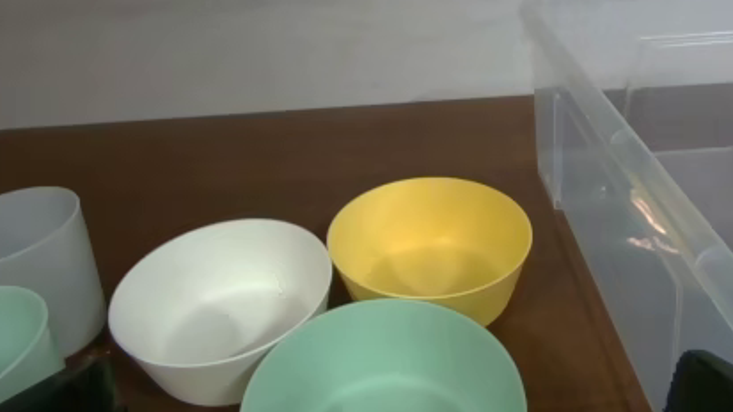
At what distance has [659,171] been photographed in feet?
0.712

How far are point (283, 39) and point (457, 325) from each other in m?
0.406

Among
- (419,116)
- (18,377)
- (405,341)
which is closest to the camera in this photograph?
(18,377)

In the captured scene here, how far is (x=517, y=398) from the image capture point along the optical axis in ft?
0.785

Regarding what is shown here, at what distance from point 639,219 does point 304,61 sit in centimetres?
42.6

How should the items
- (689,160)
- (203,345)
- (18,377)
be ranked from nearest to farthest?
(18,377)
(203,345)
(689,160)

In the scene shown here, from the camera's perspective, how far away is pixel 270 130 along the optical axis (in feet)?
1.945

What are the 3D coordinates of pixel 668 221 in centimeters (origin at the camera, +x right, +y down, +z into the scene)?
(10.9, 0.6, 20.2)

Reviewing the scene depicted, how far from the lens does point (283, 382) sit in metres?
0.273

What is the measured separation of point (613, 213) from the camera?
0.295 m

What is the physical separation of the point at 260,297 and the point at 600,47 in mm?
314

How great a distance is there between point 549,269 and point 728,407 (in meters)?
0.300

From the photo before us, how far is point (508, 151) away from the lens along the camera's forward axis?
19.79 inches

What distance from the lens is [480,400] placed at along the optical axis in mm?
269

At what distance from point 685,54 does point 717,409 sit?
433mm

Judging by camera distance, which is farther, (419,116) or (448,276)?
(419,116)

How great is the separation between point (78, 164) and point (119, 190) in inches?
3.40

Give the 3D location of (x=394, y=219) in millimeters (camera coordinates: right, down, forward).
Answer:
(20, 9, 389)

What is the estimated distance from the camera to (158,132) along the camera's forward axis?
2.022ft

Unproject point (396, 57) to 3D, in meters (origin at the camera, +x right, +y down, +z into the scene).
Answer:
(0.032, -0.154, 0.592)

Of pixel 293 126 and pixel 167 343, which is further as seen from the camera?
pixel 293 126

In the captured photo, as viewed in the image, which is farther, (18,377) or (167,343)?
(167,343)

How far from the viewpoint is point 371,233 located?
15.00 inches
